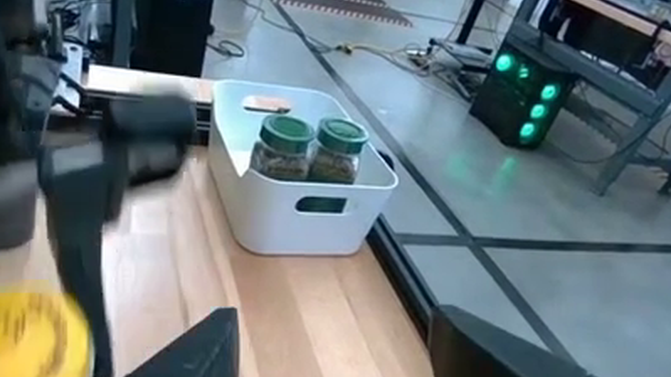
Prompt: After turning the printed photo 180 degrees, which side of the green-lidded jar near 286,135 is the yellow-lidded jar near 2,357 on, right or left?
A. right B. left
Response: A

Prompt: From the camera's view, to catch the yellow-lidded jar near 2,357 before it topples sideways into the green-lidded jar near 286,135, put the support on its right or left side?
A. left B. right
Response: B

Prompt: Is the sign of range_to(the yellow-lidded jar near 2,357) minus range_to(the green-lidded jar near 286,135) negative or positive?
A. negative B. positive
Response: A

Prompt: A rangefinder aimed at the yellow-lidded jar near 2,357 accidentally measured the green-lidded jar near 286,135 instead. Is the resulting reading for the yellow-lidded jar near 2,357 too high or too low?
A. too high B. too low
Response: A

